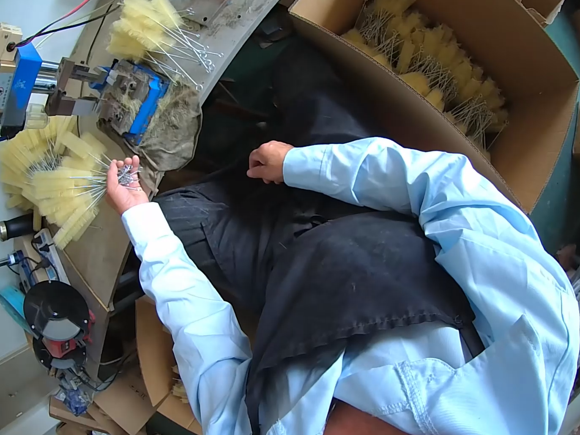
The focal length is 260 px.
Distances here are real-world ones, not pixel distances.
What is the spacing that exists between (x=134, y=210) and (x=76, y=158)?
23.3 cm

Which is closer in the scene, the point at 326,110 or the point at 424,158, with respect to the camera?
the point at 424,158

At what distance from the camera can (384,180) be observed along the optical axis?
1.206 ft

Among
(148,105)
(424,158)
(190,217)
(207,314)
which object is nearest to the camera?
(424,158)

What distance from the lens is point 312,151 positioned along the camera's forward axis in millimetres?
416

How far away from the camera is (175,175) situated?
34.24 inches

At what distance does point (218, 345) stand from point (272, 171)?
29.8 cm

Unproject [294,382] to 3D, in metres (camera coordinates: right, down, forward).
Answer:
(0.006, 0.139, 0.188)

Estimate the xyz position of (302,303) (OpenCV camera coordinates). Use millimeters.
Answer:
(12, 76, 220)

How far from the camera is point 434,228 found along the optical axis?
10.70 inches

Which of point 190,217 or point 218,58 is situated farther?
point 190,217

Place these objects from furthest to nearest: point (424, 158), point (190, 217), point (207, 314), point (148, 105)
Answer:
point (190, 217)
point (148, 105)
point (207, 314)
point (424, 158)

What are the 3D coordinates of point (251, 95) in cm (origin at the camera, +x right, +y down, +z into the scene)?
(-17.9, -59.2, 115.4)

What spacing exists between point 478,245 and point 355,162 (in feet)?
0.797

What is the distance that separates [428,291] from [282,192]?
0.370 meters

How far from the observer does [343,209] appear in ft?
1.401

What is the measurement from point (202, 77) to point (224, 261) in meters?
0.365

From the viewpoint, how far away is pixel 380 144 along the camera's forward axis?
15.75 inches

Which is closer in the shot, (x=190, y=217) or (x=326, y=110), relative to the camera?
(x=326, y=110)

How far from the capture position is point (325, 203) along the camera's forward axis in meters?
0.433

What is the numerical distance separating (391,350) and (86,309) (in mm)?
847

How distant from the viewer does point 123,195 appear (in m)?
0.408

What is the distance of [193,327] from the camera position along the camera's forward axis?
33.8 centimetres
